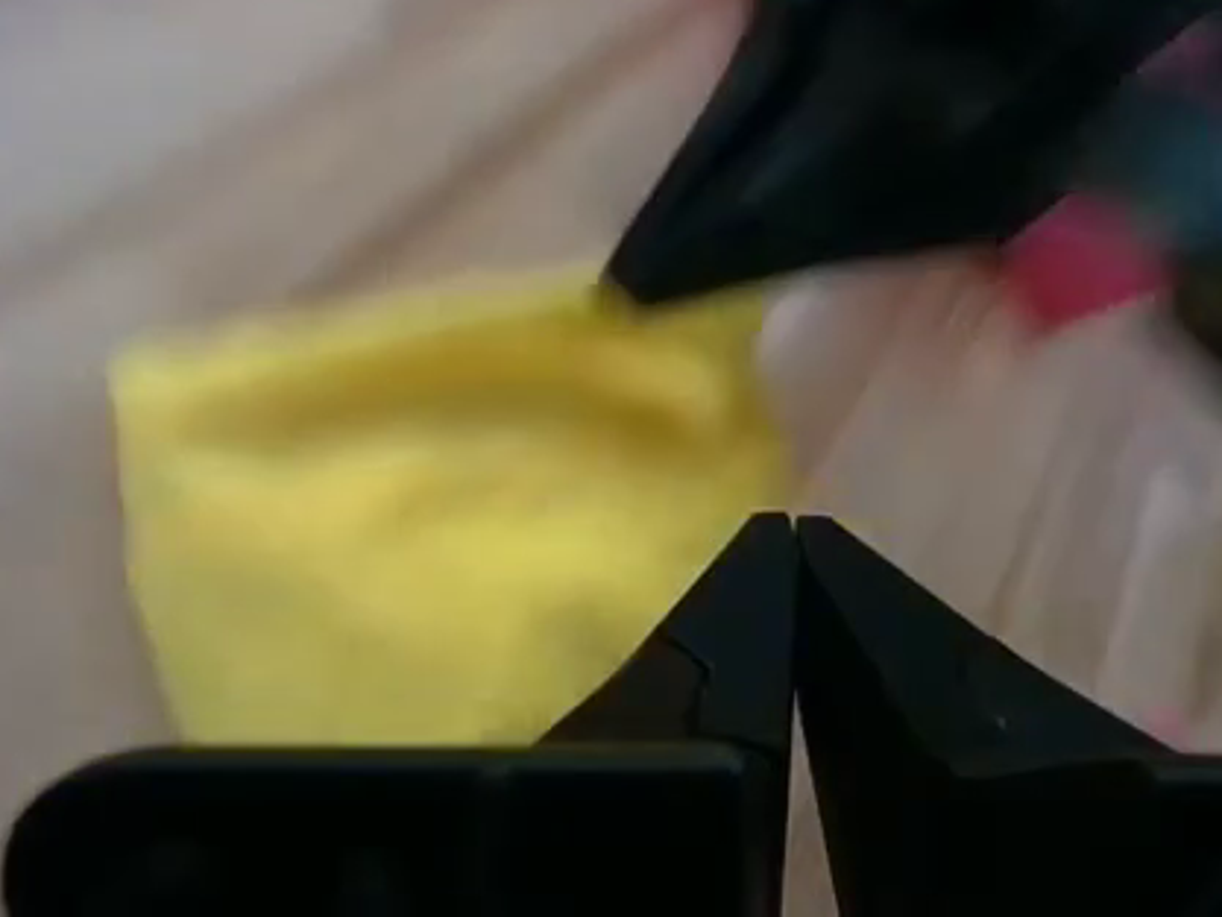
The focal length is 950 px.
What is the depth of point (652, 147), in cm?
33.2
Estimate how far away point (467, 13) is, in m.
0.31
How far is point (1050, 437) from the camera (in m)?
0.39
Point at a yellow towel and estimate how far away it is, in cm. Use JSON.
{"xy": [452, 473], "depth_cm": 24.4}
